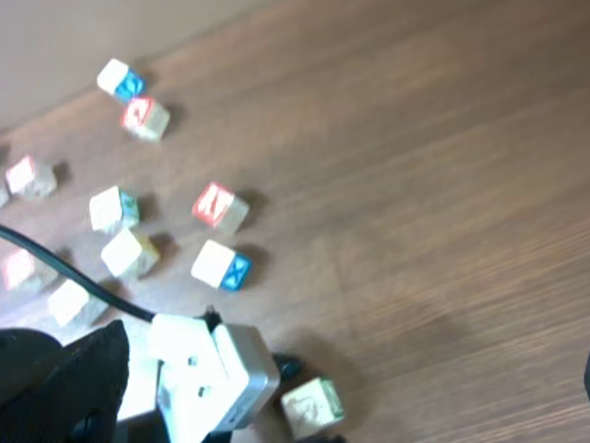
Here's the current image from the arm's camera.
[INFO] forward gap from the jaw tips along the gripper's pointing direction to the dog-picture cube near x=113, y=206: 31 cm
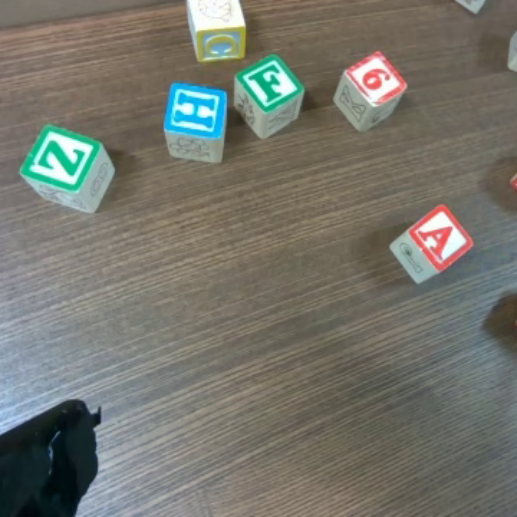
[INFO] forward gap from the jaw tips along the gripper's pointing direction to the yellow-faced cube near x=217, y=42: 23 cm
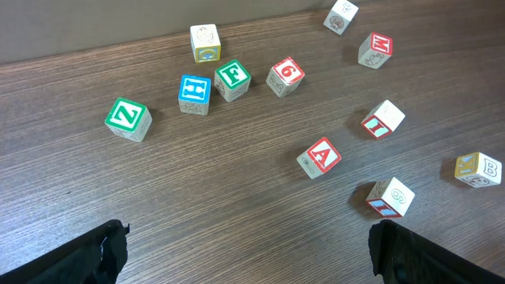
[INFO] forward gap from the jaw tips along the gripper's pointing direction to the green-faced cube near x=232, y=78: 21 cm
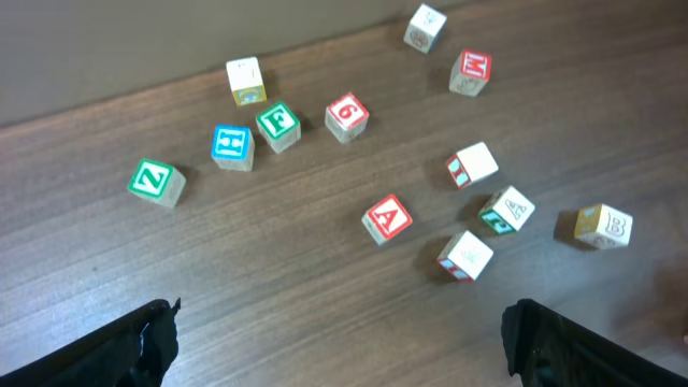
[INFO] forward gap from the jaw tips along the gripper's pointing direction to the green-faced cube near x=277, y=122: 24 cm
